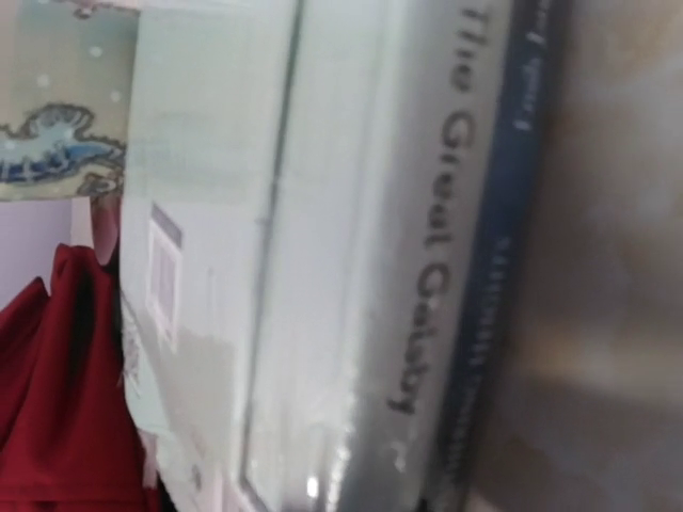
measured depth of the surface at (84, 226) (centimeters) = 60.3
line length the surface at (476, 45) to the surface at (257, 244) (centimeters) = 4.4
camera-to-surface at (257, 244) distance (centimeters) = 8.5
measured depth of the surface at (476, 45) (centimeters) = 6.3
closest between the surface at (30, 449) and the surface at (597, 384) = surface at (597, 384)
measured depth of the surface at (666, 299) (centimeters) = 7.3
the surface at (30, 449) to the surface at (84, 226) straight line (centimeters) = 40.5
